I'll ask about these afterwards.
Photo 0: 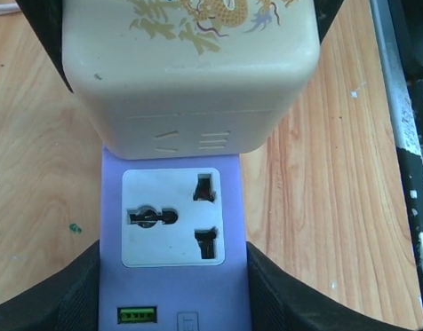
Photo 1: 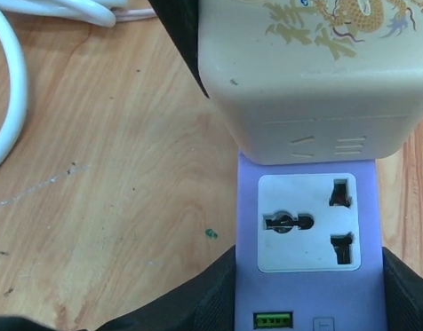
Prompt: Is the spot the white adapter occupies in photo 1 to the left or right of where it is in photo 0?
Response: Right.

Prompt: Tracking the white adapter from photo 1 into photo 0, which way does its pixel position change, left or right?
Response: Left.

